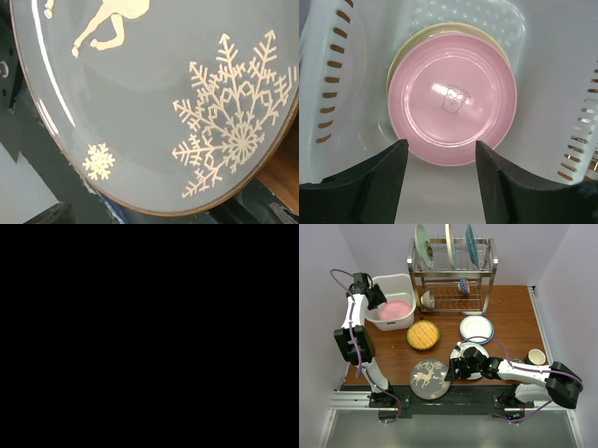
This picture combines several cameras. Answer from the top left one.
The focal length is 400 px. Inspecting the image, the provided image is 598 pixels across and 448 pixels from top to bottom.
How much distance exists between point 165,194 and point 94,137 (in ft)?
0.223

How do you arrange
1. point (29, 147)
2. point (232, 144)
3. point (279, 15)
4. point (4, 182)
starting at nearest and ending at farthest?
1. point (279, 15)
2. point (232, 144)
3. point (29, 147)
4. point (4, 182)

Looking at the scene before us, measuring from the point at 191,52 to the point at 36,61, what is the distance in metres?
0.127

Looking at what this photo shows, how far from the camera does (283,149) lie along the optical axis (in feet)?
0.603

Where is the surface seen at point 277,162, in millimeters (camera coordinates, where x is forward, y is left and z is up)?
(187, -61, -24)

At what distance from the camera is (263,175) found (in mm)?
193

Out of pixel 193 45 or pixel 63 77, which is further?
pixel 63 77

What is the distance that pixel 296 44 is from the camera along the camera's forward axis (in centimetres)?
15.3

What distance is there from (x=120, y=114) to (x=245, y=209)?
93 millimetres

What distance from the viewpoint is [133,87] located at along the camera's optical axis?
23.6 cm

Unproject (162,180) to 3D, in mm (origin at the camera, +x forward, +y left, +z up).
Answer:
(222, -7, -38)

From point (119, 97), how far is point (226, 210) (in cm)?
9.2

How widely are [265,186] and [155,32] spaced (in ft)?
0.324

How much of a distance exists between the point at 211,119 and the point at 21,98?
19.6 cm

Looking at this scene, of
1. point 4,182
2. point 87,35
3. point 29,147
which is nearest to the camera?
point 87,35

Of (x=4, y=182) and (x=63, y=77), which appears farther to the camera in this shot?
(x=4, y=182)

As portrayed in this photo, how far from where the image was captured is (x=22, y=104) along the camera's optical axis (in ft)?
1.111

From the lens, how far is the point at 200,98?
202 mm

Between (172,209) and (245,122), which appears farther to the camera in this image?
(172,209)

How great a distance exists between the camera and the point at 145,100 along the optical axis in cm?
23.0

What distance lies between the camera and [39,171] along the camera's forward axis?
1.114ft

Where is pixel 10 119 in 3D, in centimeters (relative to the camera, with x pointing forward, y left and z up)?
(35.7, 12.0, -0.7)

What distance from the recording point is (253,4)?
6.73 inches
